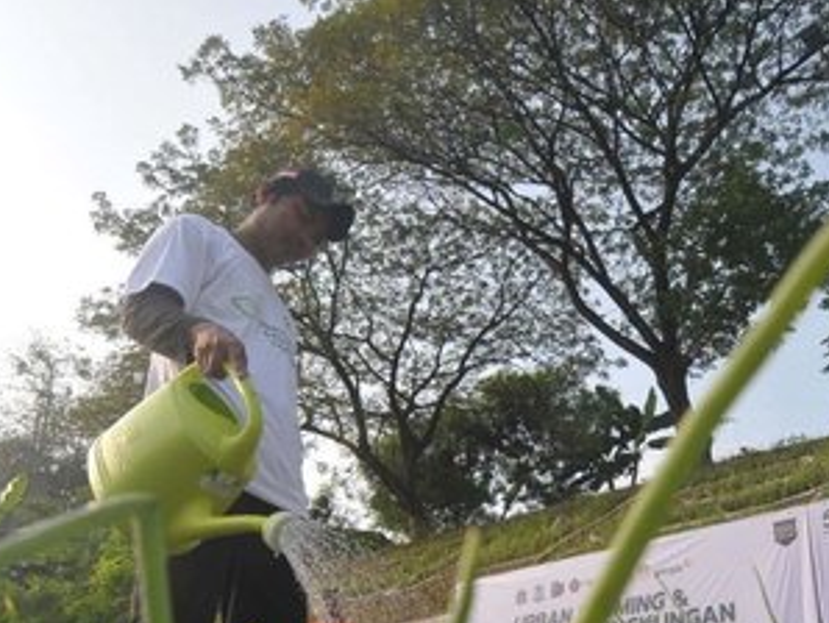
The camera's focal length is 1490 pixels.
depth check: the green watering can at pixel (187, 460) vs the man's dark cap, which is farther

It would be the man's dark cap.

Which one is less deep in the scene, pixel (159, 451) or pixel (246, 571)?

Going with pixel (159, 451).

Is the separation between the man watering plants and the camera under 30 ft?

yes

20 ft: is pixel (246, 613) farther than that from the camera?

no

